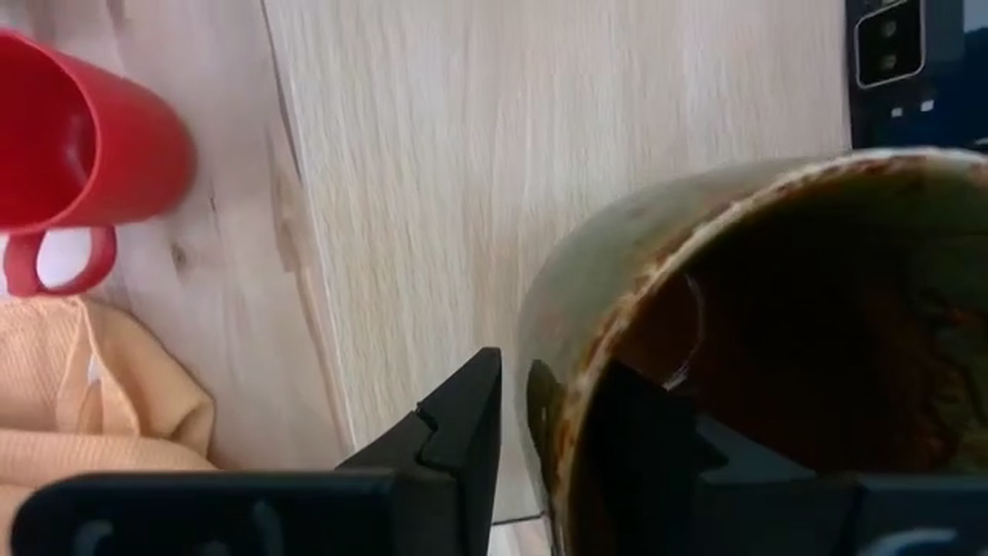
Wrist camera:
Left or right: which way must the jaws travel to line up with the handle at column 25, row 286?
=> Left
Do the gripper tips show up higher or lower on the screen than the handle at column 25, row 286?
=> Lower
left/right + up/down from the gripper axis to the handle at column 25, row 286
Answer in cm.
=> 23.3 cm left, 2.6 cm down
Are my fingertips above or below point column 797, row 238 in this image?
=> Below
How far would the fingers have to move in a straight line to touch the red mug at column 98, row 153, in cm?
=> Approximately 22.5 cm
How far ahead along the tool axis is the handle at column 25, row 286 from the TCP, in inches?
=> Approximately 4.8 in
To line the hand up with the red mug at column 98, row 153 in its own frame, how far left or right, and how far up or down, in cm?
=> 18.5 cm left, 3.5 cm up
